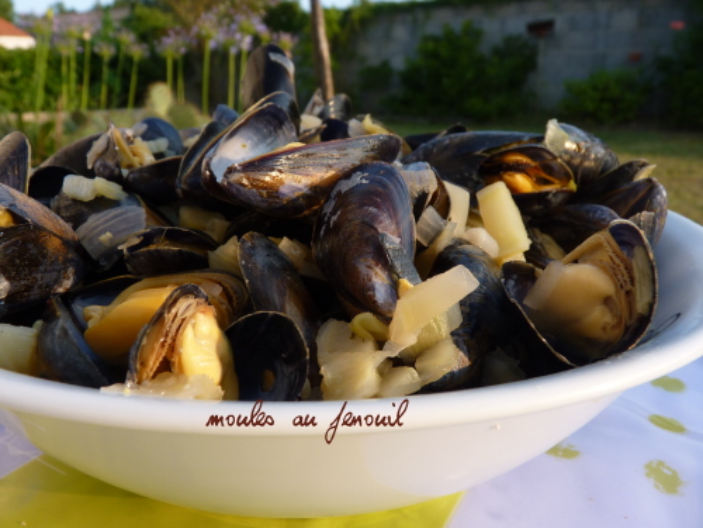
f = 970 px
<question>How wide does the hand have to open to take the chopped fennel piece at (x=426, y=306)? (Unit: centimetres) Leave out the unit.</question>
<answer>1.0</answer>
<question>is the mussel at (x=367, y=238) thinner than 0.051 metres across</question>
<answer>yes</answer>
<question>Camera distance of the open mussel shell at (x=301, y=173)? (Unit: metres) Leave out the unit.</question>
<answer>0.288</answer>
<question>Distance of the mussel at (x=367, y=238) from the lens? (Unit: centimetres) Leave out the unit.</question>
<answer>27.0</answer>
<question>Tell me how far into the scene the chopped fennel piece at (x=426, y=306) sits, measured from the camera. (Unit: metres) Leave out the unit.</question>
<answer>0.253</answer>
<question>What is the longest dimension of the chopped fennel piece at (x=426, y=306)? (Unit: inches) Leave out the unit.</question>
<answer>1.2</answer>
